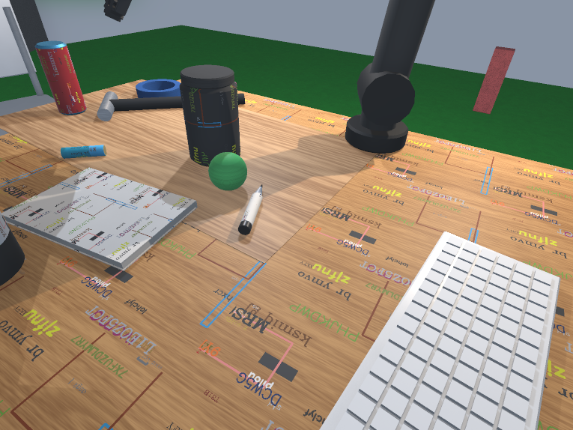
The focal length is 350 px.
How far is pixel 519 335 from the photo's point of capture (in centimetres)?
31.9

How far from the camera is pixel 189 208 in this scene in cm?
47.5

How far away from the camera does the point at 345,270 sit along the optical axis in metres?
0.401

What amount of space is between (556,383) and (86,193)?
574 mm

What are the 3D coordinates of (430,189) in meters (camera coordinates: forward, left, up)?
(0.550, -0.229, 0.041)

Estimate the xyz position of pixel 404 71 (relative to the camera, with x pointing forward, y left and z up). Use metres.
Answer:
(0.579, -0.198, 0.240)

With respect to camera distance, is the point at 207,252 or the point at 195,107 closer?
the point at 207,252

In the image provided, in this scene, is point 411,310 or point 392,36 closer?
point 411,310

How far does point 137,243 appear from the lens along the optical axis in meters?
0.406

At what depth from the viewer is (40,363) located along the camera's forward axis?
30.1cm

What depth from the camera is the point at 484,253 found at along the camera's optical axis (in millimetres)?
406

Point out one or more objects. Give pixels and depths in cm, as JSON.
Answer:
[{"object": "keyboard", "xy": [455, 354], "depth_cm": 30.0}, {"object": "book", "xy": [102, 216], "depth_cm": 44.6}, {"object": "ball", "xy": [228, 171], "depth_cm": 48.8}, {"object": "marker", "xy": [251, 212], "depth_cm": 45.8}]

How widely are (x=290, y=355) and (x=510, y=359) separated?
193 millimetres

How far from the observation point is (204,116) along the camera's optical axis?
0.524 m

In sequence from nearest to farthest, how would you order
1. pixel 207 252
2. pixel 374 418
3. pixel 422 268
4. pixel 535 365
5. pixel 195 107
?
pixel 374 418
pixel 535 365
pixel 422 268
pixel 207 252
pixel 195 107

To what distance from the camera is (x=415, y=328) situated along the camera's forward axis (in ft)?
1.051

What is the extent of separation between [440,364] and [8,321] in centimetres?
39.9

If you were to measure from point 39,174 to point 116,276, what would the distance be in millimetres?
291
